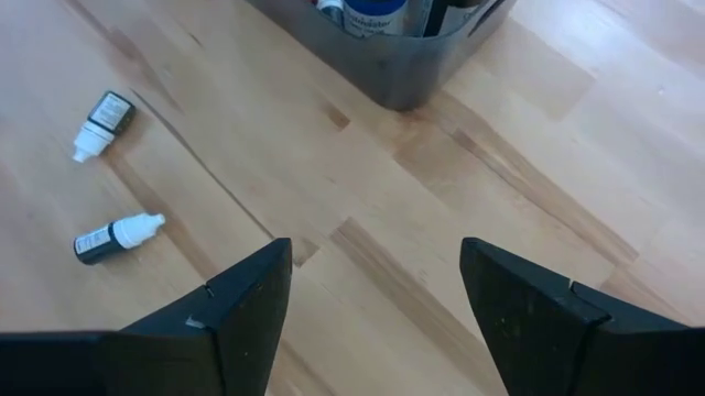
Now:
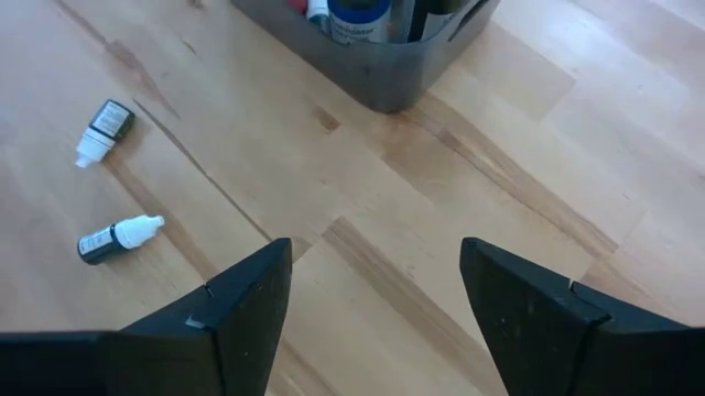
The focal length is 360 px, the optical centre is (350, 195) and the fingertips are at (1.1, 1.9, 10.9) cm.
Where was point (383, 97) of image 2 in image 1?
[396, 93]
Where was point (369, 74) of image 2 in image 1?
[384, 68]
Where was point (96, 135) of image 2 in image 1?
[95, 129]
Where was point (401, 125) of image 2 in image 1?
[414, 123]
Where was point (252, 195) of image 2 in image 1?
[257, 192]
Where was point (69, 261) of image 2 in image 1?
[66, 261]
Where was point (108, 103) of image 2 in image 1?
[108, 95]
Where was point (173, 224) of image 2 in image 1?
[174, 223]
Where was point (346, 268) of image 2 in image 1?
[354, 271]
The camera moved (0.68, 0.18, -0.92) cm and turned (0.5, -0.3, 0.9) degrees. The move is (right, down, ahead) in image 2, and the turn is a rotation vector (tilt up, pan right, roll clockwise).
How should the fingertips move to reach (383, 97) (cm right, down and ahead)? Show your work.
In image 1: (396, 93)
Lens distortion: small
With the camera's turn undone = (396, 93) rotated by (-0.5, 0.3, -0.9) degrees = (396, 96)
Shift in x = 396 - 383 = 13 px
Pixels from centre = 396 - 350 = 46 px
Depth = (focal length * move right - pixels from centre * move ahead) / shift = (360 * 0.68 - 46 * (-0.92)) / 13 = (244.8 - (-42.32)) / 13 = 287.12 / 13 = 22.1 cm
Right of the camera = (x - centre x) * depth / focal length = (383 - 350) * 22.1 / 360 = 2.0 cm
Down from the camera = (y - centre y) * depth / focal length = (97 - 195) * 22.1 / 360 = -6.0 cm
Offset = (right, down, depth) - fingertips = (2.0, -6.0, 22.1) - (1.1, 1.9, 10.9) = (0.9, -7.9, 11.2) cm
Is that point where the fingertips would close? no
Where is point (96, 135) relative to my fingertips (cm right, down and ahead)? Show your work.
In image 1: (95, 129)
Lens distortion: small
With the camera's turn undone = (95, 129) rotated by (-0.5, 0.3, -0.9) degrees = (97, 136)
Shift in x = 97 - 96 = 1 px, too small to triangulate
Depth by eye: about 22.9 cm
Right of the camera: about -16.4 cm
Down from the camera: about -3.9 cm
Offset = (right, down, depth) - fingertips = (-16.4, -3.9, 22.9) - (1.1, 1.9, 10.9) = (-17.5, -5.8, 12.0) cm
Is that point where the fingertips would close? no
